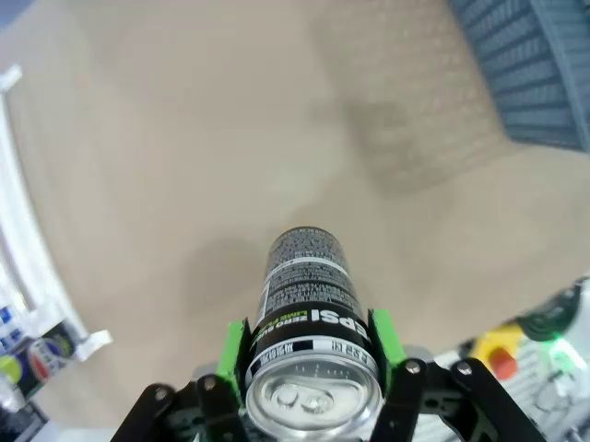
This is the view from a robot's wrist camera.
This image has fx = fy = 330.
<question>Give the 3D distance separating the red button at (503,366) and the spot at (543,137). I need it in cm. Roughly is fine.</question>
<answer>32 centimeters</answer>
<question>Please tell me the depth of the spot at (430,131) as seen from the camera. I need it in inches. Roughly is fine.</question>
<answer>11 inches</answer>
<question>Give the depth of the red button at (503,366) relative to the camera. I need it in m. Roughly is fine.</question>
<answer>0.38 meters</answer>
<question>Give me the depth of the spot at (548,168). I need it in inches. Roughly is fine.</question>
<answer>11 inches</answer>
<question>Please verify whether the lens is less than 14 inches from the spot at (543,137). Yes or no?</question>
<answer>yes</answer>
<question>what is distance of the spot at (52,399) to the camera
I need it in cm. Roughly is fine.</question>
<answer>40 centimeters</answer>
